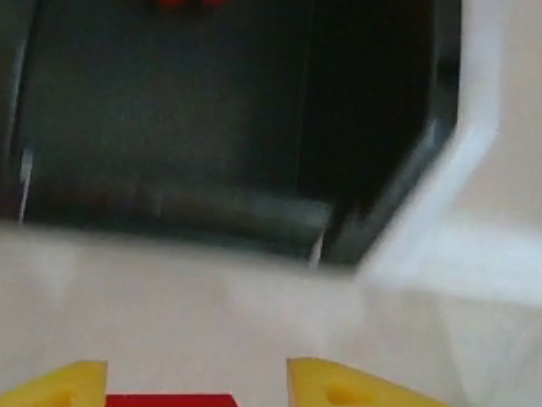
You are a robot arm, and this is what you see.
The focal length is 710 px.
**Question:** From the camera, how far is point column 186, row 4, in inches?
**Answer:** 9.6 in.

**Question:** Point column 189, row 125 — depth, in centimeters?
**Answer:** 24.1 cm.

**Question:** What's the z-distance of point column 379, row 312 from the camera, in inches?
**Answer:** 10.5 in.

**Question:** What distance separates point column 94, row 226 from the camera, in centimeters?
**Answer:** 19.9 cm.

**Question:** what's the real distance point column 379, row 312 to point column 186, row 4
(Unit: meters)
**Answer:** 0.131 m.

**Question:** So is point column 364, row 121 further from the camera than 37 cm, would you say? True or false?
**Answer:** False.

